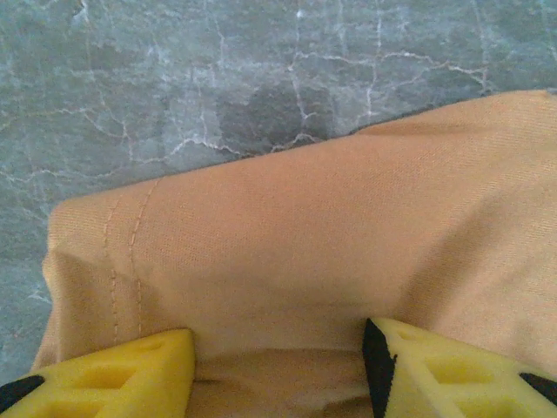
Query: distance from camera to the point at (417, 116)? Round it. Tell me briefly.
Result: I'd estimate 8 cm.
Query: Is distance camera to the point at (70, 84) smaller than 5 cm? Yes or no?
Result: no
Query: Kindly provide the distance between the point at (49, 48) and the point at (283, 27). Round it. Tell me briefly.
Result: About 6 cm apart.
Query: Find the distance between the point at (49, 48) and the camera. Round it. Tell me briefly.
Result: The depth is 8 cm.
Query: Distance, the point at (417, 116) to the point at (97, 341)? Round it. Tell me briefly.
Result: approx 10 cm
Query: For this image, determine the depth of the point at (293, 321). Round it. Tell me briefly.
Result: 9 cm from the camera.
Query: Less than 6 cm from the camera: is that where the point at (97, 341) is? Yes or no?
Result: no
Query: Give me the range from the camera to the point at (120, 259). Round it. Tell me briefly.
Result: That's 8 cm.
